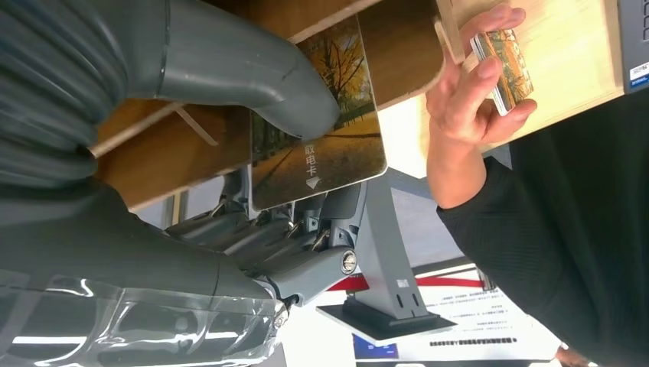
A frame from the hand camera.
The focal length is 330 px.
Measured from the camera, is the spot at pixel (516, 267) farther than the spot at pixel (536, 80)?

yep

Measured from the camera, is the spot at pixel (403, 315) farther than the spot at pixel (518, 230)?

yep

Measured from the camera, is the spot at pixel (412, 334) farther than the spot at pixel (383, 264)?

nope

What is the distance between the camera and the spot at pixel (399, 314) (cm)?

122.6 cm

What's the as-the-crow-flies distance from the spot at pixel (536, 80) to the spot at pixel (412, 334) (cm)?

98.7 cm

